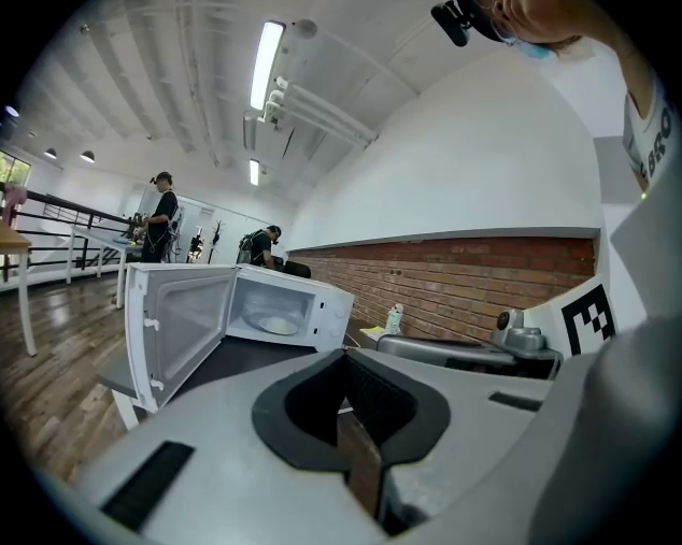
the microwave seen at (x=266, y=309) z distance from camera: 0.76 metres
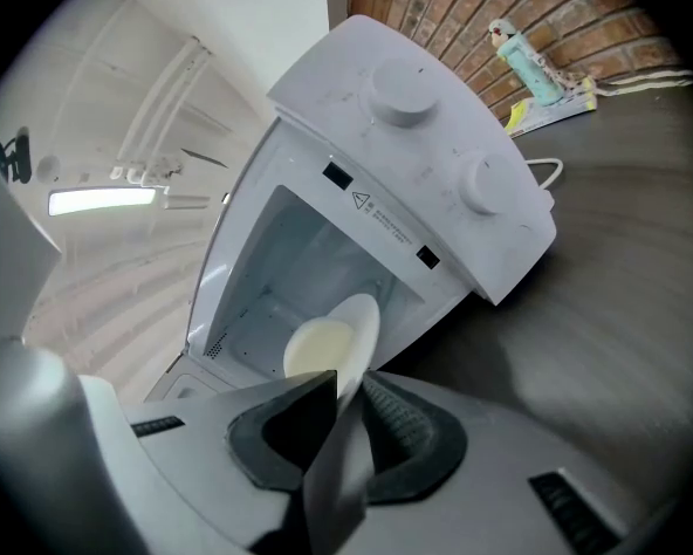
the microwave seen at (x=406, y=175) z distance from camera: 0.10 metres
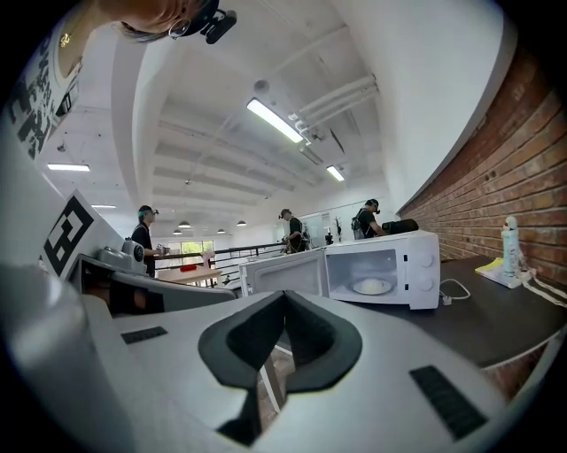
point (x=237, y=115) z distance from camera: 1.94 metres
